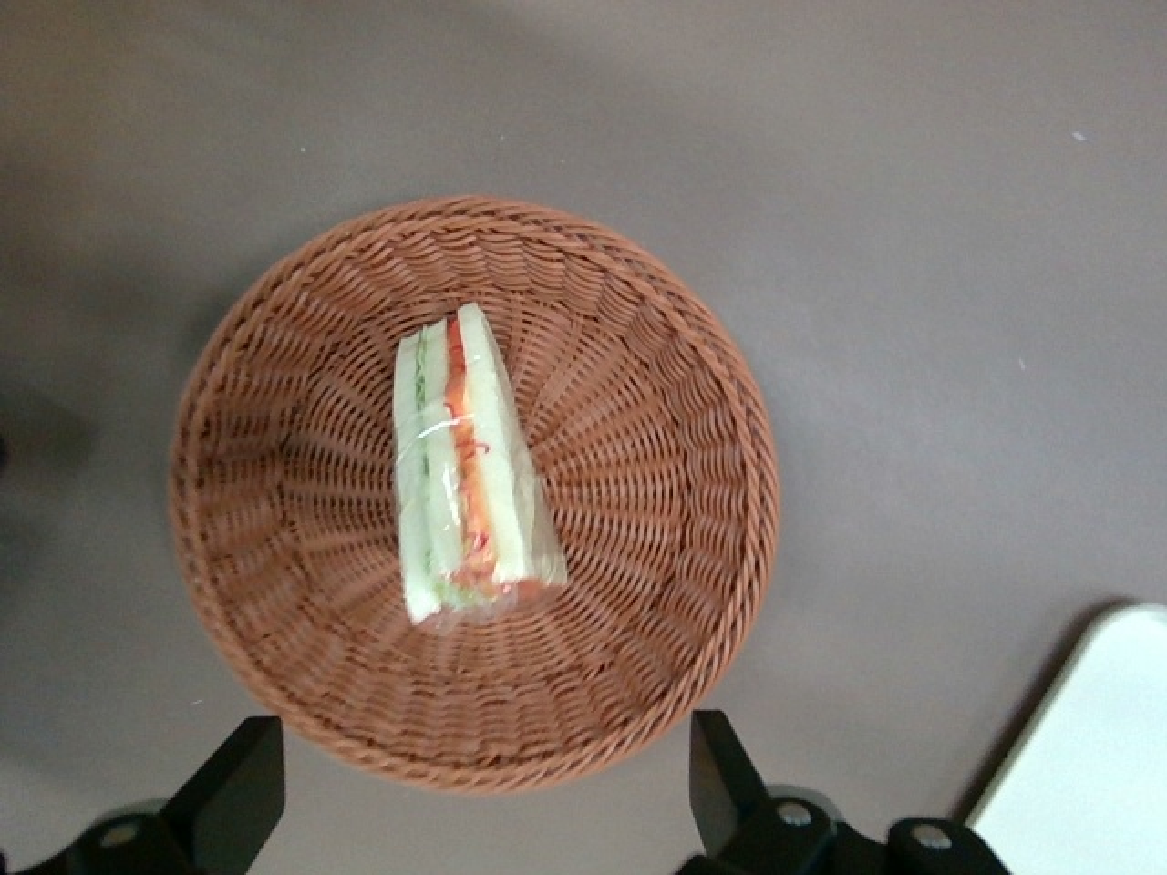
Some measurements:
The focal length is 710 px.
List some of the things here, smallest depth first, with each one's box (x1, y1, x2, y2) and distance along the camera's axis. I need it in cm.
- wrapped sandwich: [394, 304, 567, 625], 27.5 cm
- brown wicker basket: [171, 197, 779, 793], 37.4 cm
- white rectangular board: [968, 605, 1167, 875], 42.0 cm

